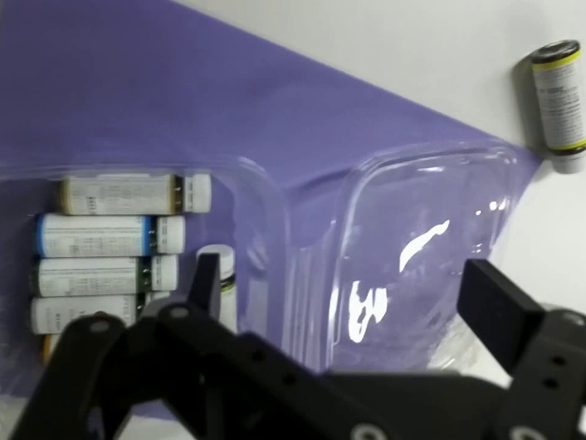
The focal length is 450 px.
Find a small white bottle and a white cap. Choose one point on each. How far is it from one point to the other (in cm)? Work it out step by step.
Small white bottle: at (113, 236), depth ≈ 23.6 cm
White cap: at (171, 225), depth ≈ 24.5 cm
Difference across the image ≈ 2.9 cm
Depth difference = 24.5 − 23.6 = 0.9 cm
Straight-line distance = √(difference across the image² + depth difference²) = √(2.9² + 0.9²) = 3.0 cm
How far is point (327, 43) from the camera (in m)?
0.243
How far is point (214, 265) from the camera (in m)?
0.145
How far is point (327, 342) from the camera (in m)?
0.314
